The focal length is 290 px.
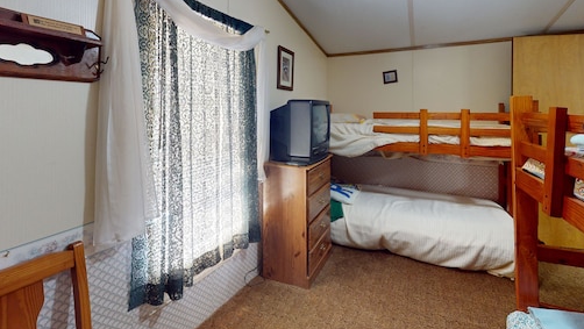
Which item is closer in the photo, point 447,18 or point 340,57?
point 447,18

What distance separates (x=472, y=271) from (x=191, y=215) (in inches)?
88.1

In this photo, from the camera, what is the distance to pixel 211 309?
6.19 ft

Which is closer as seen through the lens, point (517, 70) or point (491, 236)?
point (491, 236)

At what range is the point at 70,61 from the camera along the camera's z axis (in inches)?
41.4

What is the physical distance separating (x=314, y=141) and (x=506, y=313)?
5.55ft

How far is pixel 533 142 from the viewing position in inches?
58.8

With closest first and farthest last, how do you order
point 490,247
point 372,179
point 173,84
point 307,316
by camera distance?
point 173,84 → point 307,316 → point 490,247 → point 372,179

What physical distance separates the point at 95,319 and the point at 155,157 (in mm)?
718

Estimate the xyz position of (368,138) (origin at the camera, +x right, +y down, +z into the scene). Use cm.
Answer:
(72, -25, 267)

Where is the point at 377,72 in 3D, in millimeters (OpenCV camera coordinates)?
(1117, -1208, 3647)

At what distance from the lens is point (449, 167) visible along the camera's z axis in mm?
3234

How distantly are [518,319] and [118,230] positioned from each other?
1652 millimetres

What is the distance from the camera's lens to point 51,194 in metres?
1.08

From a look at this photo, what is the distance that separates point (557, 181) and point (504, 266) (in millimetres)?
1554

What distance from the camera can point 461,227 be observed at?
2.36 m

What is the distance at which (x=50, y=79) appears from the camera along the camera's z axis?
1025 millimetres

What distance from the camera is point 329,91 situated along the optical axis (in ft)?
13.0

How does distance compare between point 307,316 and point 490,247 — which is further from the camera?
point 490,247

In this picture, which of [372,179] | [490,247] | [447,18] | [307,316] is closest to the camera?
[307,316]

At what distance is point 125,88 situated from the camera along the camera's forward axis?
44.9 inches

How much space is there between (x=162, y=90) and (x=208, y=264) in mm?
1038

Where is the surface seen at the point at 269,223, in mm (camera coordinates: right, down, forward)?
(-174, 452, 2232)
